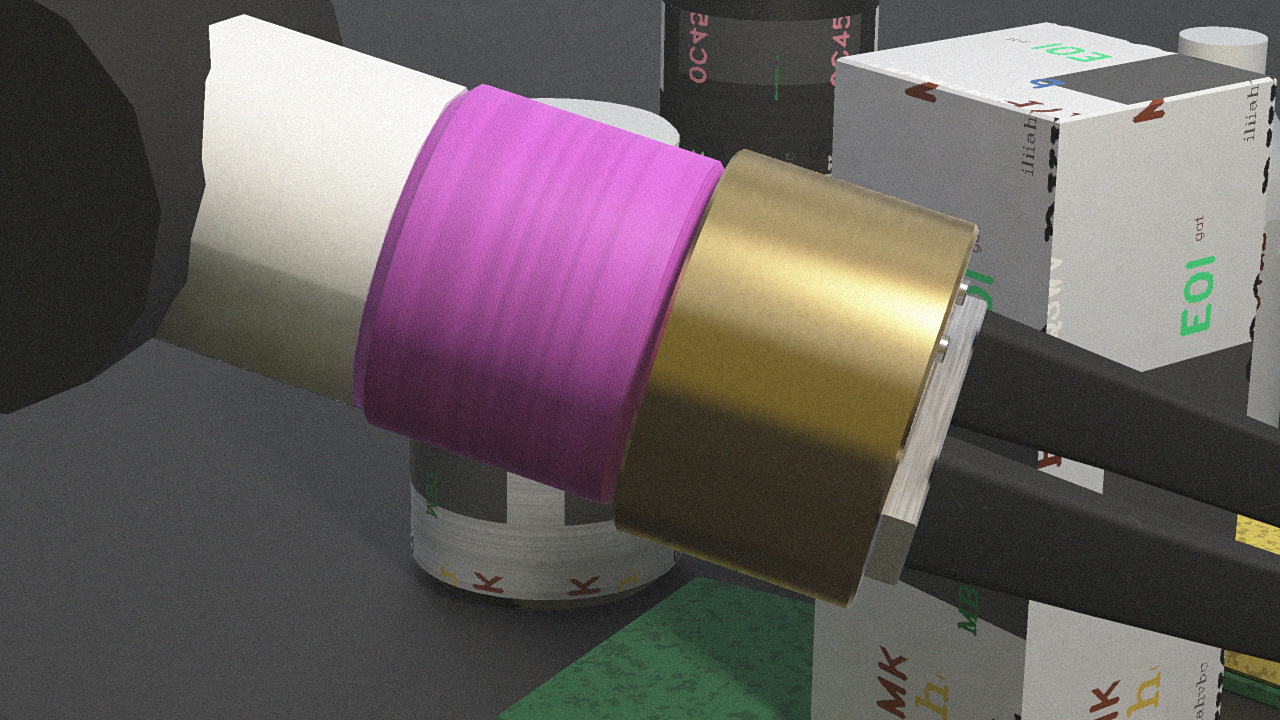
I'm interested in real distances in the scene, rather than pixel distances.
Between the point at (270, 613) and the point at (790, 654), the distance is 18 centimetres.
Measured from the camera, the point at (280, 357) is 50 centimetres away.
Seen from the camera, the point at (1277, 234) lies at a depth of 97 centimetres.
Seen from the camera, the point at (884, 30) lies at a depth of 164 centimetres.
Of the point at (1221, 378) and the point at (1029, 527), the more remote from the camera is the point at (1221, 378).
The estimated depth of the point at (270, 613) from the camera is 85 centimetres.
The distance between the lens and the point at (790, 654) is 75 centimetres.
